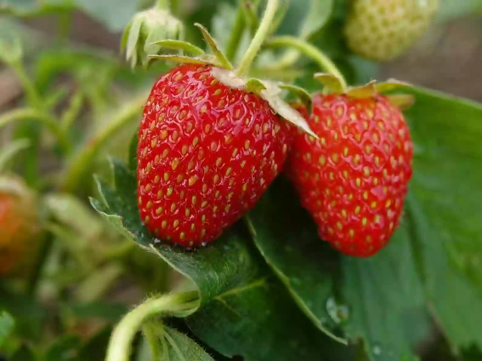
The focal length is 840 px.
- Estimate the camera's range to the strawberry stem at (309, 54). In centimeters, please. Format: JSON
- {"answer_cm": 19.4}
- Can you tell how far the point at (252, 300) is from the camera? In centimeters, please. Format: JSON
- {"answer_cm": 18.5}
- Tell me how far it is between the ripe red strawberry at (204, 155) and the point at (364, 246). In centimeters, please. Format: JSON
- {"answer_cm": 4.2}
